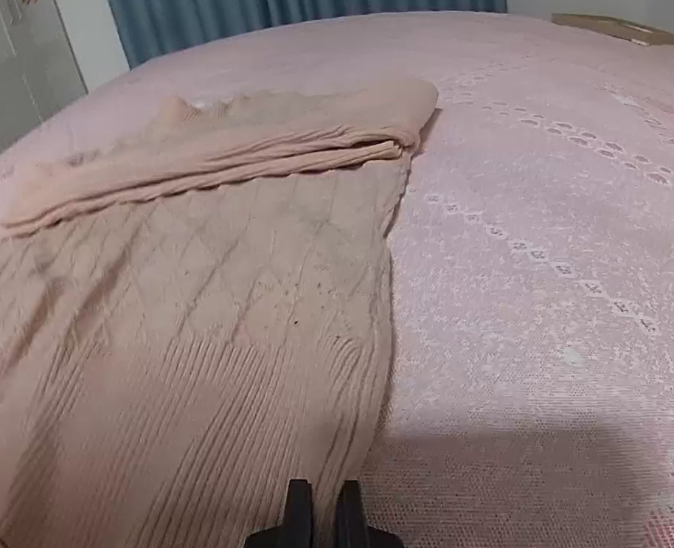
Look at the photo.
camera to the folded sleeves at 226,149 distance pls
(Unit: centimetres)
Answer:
32.3 cm
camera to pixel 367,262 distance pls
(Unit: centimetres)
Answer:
21.0 cm
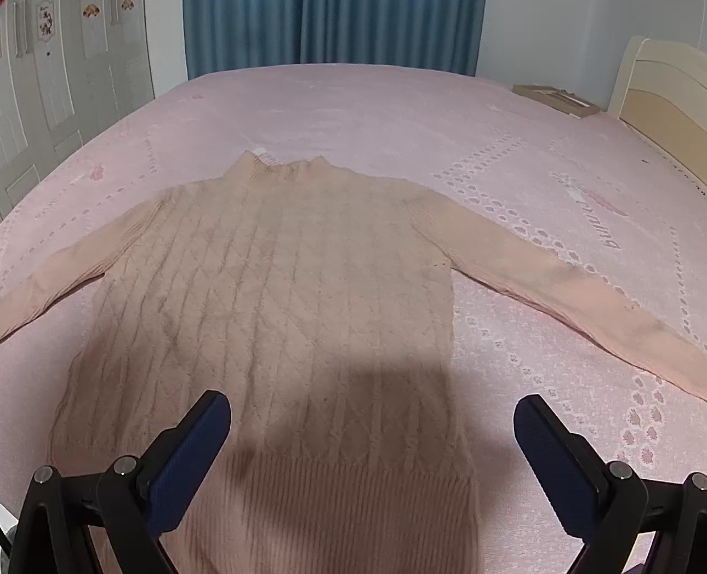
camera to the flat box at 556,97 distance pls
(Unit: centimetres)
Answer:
114.6 cm
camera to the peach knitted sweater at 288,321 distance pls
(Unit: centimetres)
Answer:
26.9 cm
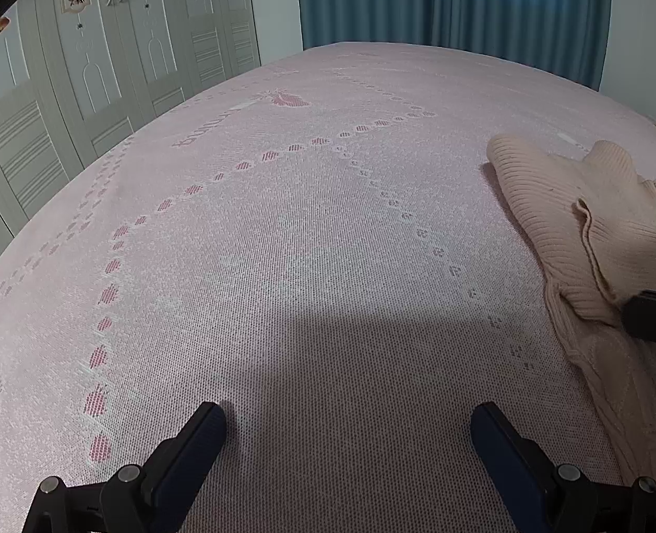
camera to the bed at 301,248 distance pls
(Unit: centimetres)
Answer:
17.4 cm
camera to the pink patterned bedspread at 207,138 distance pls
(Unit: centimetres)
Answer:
33.6 cm
